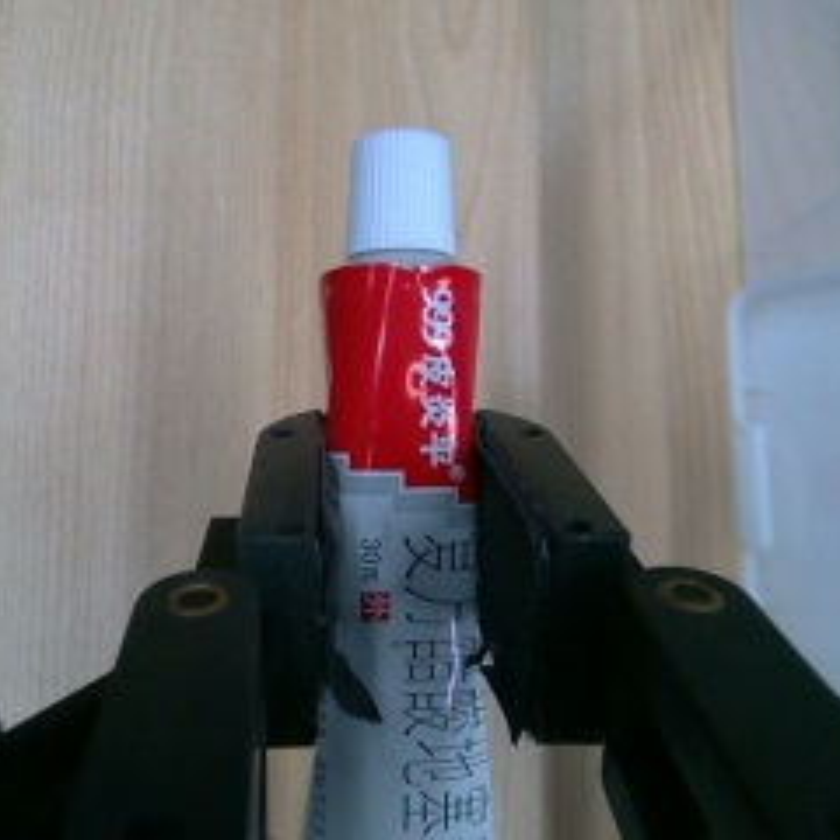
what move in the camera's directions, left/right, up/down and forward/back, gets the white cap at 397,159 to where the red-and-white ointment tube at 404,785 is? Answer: 0.0 cm to the right; 7.3 cm down; 0.8 cm back
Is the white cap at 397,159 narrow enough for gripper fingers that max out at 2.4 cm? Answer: yep
